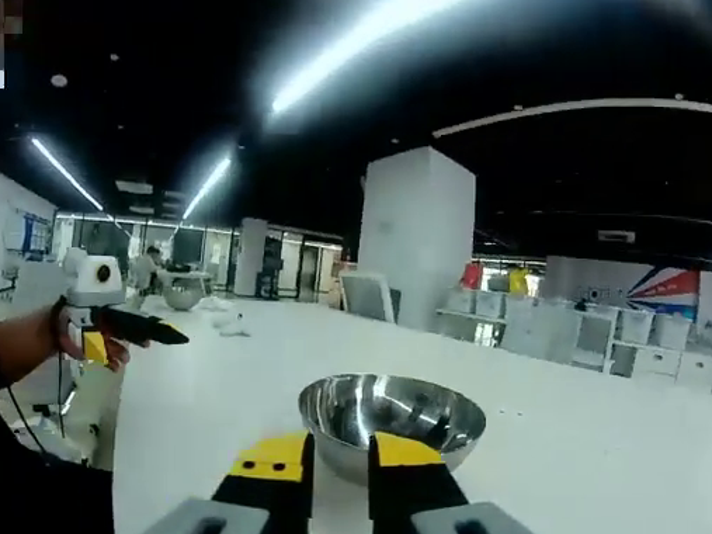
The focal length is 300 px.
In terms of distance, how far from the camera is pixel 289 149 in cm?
396.5

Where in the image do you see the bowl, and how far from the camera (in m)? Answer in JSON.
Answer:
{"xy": [393, 422], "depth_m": 0.319}

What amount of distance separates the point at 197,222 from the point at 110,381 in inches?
206.11

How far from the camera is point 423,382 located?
358 millimetres

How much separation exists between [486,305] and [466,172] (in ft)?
6.87

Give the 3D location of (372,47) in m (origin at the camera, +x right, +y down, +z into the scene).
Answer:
(0.160, -1.852, 1.980)

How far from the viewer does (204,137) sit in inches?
137.33

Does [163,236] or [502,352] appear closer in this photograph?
[502,352]

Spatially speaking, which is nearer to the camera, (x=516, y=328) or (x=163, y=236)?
(x=516, y=328)

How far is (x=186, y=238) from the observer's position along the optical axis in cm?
603.0

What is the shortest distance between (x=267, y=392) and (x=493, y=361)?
0.72 m

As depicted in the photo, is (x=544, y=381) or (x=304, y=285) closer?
(x=544, y=381)

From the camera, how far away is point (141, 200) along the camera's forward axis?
222.20 inches

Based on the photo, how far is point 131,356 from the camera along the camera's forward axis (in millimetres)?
490

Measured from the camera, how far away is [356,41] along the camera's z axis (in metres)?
1.70

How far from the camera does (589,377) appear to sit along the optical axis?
2.192 ft

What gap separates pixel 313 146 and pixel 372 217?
1294 millimetres

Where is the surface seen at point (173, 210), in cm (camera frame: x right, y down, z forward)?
(-432.0, -145.8, 603.2)
